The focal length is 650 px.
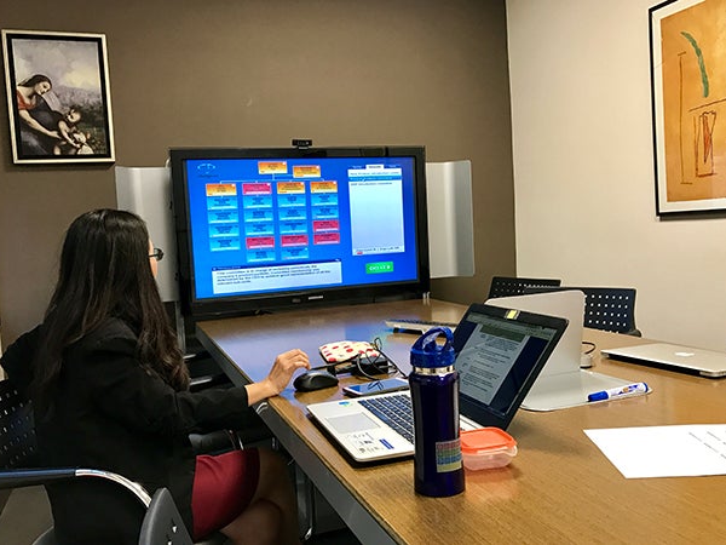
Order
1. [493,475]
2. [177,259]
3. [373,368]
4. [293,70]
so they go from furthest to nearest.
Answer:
1. [293,70]
2. [177,259]
3. [373,368]
4. [493,475]

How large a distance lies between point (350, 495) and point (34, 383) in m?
0.93

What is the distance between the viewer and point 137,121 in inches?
125

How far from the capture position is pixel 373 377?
159cm

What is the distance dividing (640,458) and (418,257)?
226 centimetres

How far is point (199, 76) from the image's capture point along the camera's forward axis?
10.7 feet

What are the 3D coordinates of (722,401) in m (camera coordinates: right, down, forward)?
(0.70, 0.25, 1.26)

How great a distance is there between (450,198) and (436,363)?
2563 millimetres

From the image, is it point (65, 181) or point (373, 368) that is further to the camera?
point (65, 181)

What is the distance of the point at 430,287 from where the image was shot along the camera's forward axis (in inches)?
139

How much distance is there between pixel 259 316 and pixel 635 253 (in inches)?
70.8

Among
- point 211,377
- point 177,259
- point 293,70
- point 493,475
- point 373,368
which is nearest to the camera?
point 493,475

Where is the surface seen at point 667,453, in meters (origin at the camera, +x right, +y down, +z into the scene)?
(0.47, 0.28, 1.00)

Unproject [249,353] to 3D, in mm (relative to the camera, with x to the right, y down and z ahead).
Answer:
(-361, 257, 2066)

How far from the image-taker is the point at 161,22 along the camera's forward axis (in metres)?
3.19

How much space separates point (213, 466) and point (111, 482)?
1.10 ft

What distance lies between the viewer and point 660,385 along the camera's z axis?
1398 millimetres

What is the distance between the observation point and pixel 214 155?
284cm

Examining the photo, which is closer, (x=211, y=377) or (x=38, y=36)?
(x=211, y=377)

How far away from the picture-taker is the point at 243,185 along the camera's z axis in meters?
2.89

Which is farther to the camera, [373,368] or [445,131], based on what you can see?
[445,131]

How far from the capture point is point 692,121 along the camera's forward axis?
107 inches

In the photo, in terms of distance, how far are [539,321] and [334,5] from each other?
2850 millimetres
